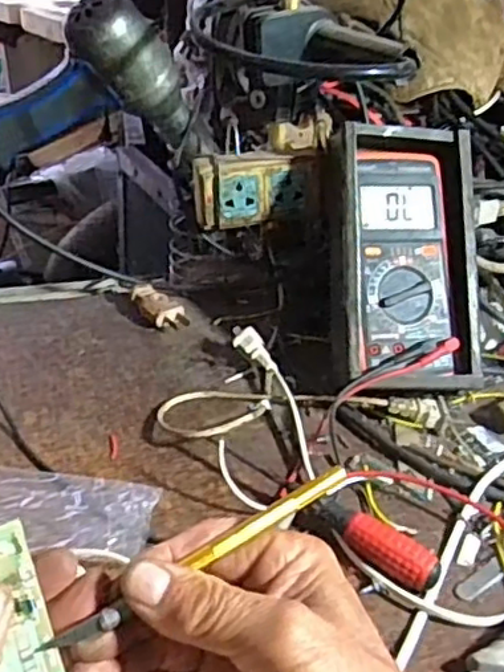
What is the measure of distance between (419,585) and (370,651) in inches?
6.22

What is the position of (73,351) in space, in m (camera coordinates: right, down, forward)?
(-0.141, 0.012, 0.612)

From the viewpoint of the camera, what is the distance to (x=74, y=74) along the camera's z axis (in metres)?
0.564

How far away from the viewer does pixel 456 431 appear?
554 millimetres

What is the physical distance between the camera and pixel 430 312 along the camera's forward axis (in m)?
0.585

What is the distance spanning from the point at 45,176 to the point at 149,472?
165.8 centimetres

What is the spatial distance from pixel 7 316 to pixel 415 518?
1.229 feet

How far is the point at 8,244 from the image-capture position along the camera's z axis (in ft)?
6.783

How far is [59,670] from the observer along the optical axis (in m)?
0.281

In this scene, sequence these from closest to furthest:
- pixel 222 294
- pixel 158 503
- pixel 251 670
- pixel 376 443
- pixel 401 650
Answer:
pixel 251 670, pixel 401 650, pixel 158 503, pixel 376 443, pixel 222 294

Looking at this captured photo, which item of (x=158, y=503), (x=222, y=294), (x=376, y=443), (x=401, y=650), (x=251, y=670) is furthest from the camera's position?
(x=222, y=294)

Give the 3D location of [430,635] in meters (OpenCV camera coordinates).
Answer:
(0.098, 0.163, 0.416)

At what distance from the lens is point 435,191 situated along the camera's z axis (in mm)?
592

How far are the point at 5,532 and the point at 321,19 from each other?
47.1cm

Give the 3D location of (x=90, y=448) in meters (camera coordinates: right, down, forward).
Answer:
(-0.107, 0.075, 0.516)

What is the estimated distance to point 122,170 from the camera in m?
1.179

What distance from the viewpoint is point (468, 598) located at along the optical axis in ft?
1.439

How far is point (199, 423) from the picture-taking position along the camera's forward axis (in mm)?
549

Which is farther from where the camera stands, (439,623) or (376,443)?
(376,443)

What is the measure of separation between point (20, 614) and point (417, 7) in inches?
26.55

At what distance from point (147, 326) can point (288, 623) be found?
40.3cm

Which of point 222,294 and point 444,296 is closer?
point 444,296

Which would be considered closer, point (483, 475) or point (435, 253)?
point (483, 475)
